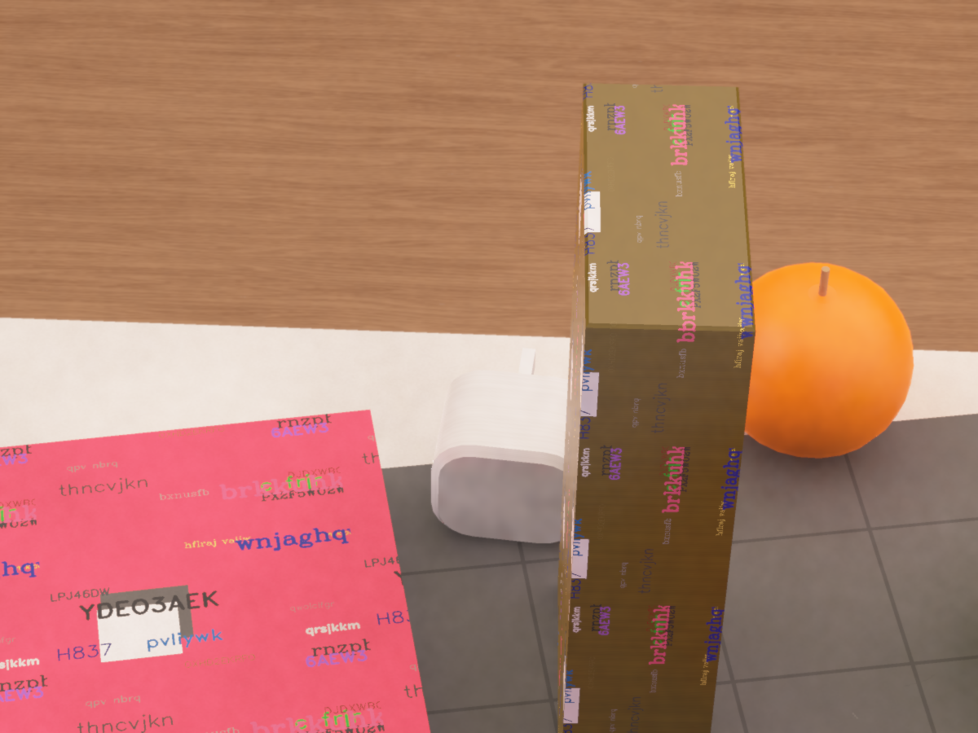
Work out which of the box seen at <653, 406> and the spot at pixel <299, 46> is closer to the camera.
box seen at <653, 406>
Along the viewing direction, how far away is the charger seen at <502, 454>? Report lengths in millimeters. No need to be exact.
856
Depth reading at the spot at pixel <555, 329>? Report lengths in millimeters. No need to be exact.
2199
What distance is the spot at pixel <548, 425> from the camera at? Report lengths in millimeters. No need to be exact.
863
